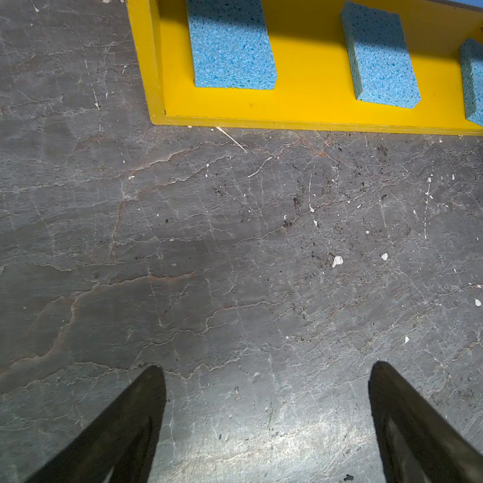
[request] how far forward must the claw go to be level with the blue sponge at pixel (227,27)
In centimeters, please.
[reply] 24.5 cm
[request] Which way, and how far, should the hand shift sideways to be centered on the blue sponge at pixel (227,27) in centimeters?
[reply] left by 3.8 cm
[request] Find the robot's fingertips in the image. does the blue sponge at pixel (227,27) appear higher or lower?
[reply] higher
